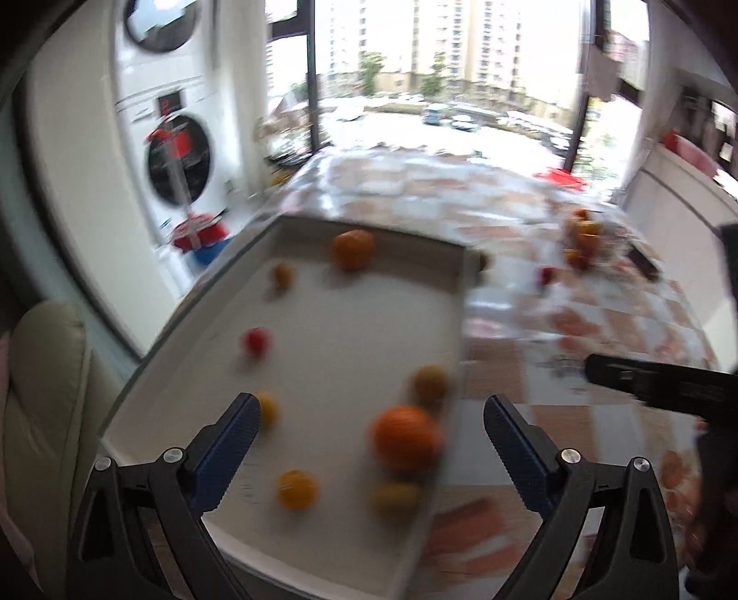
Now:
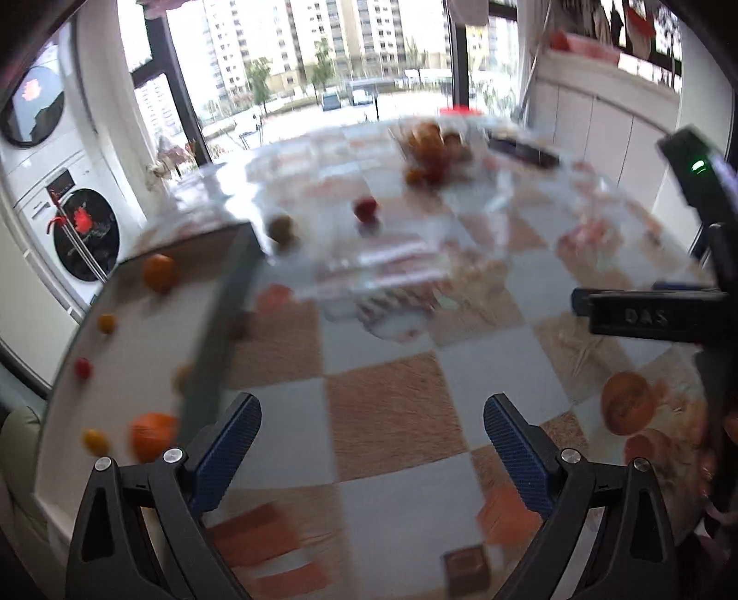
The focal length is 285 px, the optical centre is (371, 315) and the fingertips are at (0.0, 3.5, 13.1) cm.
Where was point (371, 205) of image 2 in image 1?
[552, 273]
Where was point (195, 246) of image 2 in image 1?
[396, 241]
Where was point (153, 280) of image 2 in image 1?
[349, 257]
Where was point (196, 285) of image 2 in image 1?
[393, 280]
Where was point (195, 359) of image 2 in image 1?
[453, 366]
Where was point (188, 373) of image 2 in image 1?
[449, 378]
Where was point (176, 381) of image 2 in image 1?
[423, 380]
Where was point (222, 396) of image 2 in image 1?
[457, 403]
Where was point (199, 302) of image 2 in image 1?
[411, 302]
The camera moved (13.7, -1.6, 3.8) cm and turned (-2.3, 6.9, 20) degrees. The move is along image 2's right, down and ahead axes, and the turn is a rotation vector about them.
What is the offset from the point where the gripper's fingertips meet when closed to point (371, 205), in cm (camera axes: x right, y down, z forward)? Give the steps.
Same point in image 1: (552, 273)
Lens distortion: too large to triangulate
Depth ~ 24.2 cm
Right of the camera ~ 0.1 cm
Down from the camera ~ -9.9 cm
From the fingertips = (right, down, depth) - fingertips = (0.1, -9.9, 24.2) - (0.0, 3.5, 13.1) = (0.1, -13.4, 11.1) cm
Would closing now pinch that exact spot? no
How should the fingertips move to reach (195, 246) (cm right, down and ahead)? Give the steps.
Same point in image 1: (396, 241)
Lens distortion: too large to triangulate
Depth ~ 23.4 cm
Right of the camera ~ -17.1 cm
Down from the camera ~ -6.7 cm
From the fingertips = (right, down, depth) - fingertips = (-17.1, -6.7, 23.4) - (0.0, 3.5, 13.1) = (-17.1, -10.2, 10.3) cm
Would closing now pinch that exact spot? no
